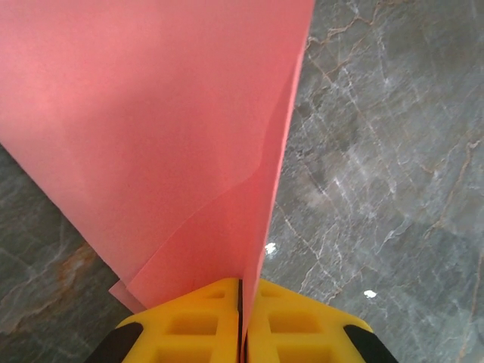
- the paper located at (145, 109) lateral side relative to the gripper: left
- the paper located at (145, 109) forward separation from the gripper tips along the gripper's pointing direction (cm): 0.6
